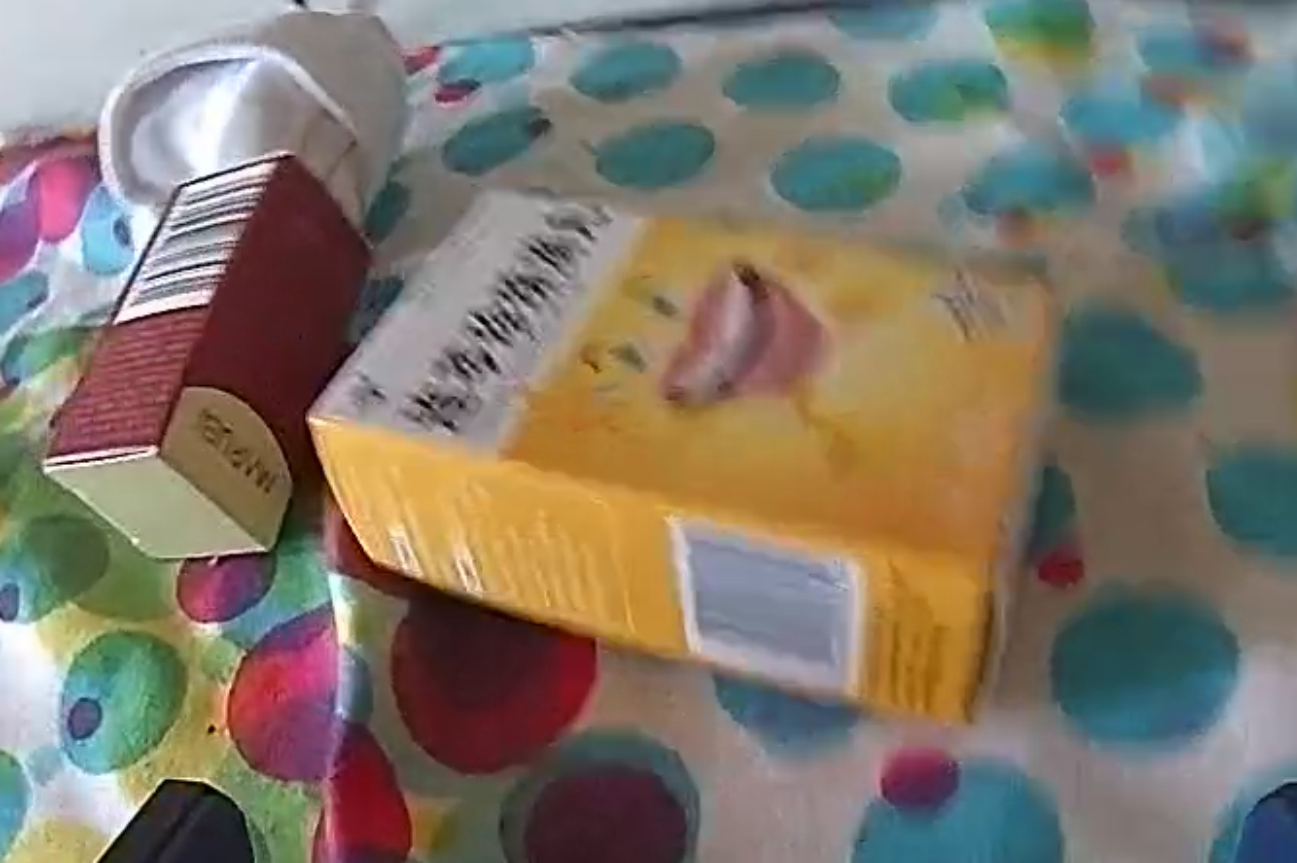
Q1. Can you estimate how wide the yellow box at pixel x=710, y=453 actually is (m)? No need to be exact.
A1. ~0.06 m.

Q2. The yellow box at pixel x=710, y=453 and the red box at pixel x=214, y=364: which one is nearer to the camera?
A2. The yellow box.

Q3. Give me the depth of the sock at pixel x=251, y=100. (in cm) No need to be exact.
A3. ~20 cm.

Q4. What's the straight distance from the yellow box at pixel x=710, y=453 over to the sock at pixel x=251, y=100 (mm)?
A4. ~126 mm.

